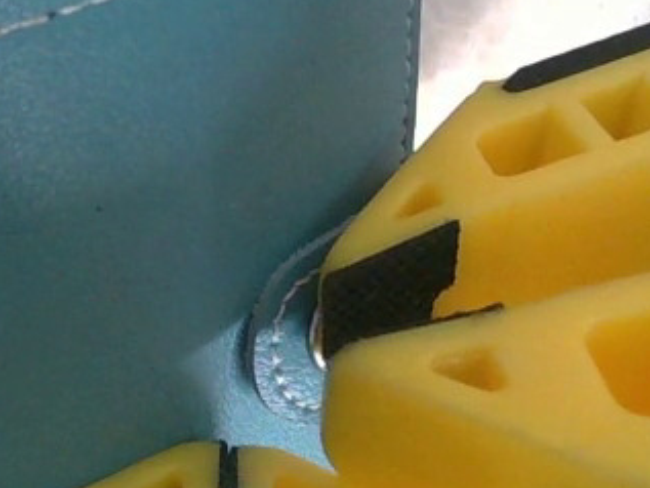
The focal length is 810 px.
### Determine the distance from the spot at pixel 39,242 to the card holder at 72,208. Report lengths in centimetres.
0.4 cm.

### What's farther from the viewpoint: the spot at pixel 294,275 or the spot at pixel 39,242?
The spot at pixel 294,275.

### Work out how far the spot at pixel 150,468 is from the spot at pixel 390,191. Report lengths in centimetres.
4.1 cm.

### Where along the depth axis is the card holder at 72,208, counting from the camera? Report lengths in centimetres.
6.6 cm.

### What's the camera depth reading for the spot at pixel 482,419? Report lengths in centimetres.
6.9 cm.

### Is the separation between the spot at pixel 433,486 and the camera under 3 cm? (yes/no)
No.

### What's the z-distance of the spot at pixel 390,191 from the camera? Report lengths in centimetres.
9.6 cm.

